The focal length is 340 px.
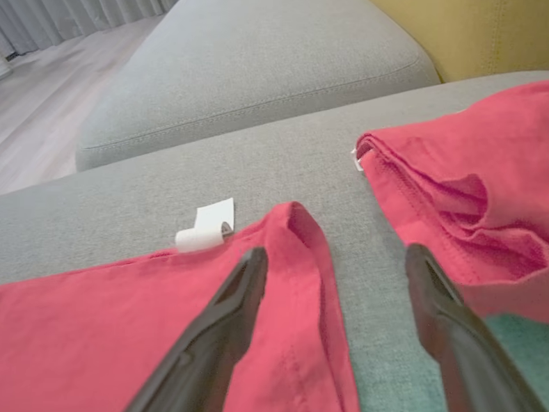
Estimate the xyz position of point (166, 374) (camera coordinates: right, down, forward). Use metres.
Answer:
(-0.021, 0.033, 0.068)

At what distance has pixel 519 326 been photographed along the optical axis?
12.5 centimetres

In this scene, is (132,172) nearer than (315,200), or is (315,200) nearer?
(315,200)

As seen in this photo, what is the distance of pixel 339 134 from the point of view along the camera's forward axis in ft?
0.93

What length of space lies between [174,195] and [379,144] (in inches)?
6.31

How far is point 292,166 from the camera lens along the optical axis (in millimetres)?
255

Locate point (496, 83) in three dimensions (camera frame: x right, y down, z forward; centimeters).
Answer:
(21.4, -12.1, 30.8)

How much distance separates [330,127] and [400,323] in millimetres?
199

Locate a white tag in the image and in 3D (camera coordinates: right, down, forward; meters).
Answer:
[209,229], at (-0.037, 0.014, 0.204)

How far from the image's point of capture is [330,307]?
0.15 meters

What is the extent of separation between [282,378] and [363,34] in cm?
53.2

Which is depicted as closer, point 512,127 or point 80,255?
point 512,127

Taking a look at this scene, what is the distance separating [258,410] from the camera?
0.13m

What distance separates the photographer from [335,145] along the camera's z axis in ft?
0.88

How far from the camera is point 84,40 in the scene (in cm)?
327.9

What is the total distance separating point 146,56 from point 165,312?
64.8cm

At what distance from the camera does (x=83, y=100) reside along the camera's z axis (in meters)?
1.92

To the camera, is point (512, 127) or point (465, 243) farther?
point (512, 127)
